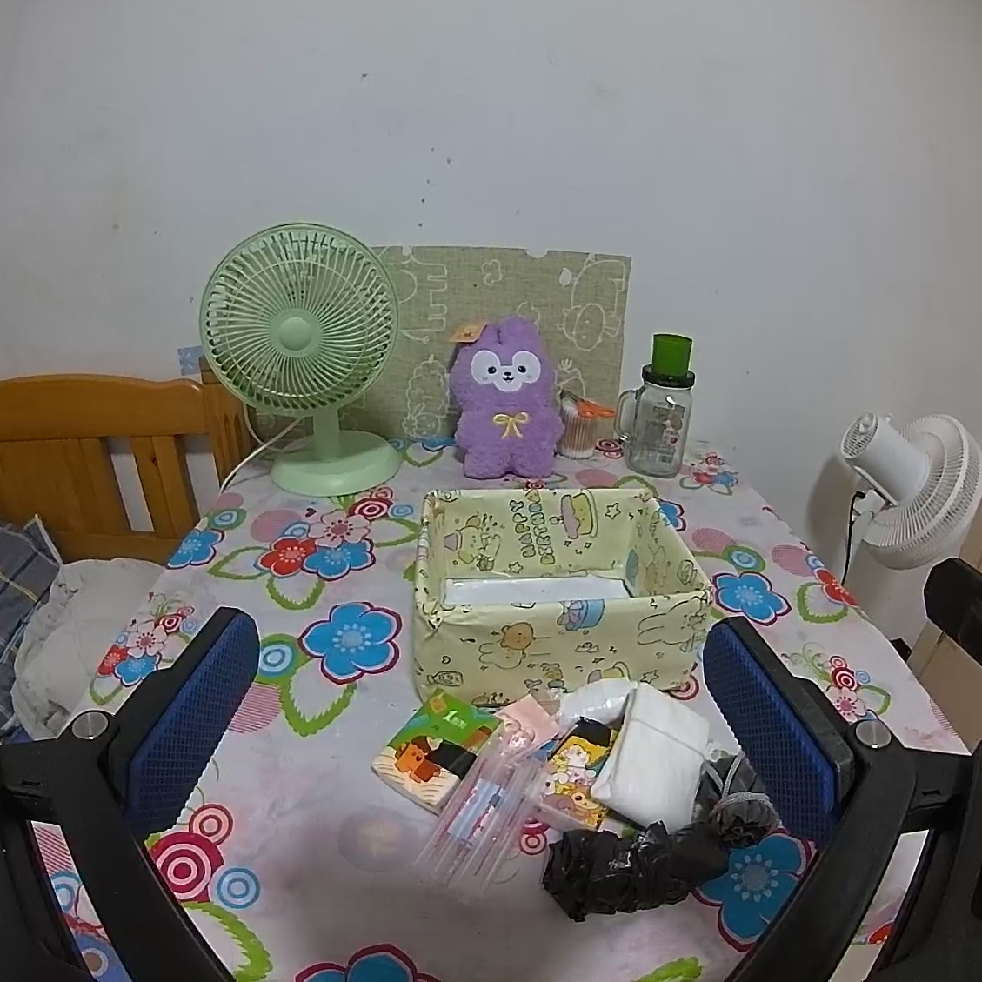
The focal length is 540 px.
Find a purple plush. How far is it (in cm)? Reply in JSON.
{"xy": [509, 426], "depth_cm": 66.8}
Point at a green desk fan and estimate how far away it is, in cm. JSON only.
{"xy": [297, 320], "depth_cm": 50.2}
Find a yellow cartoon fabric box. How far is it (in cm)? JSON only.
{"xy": [499, 631], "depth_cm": 31.4}
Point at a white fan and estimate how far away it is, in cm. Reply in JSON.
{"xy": [925, 469], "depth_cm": 66.3}
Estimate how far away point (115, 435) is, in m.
0.742
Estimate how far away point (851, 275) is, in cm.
72.7
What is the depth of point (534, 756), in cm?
31.2
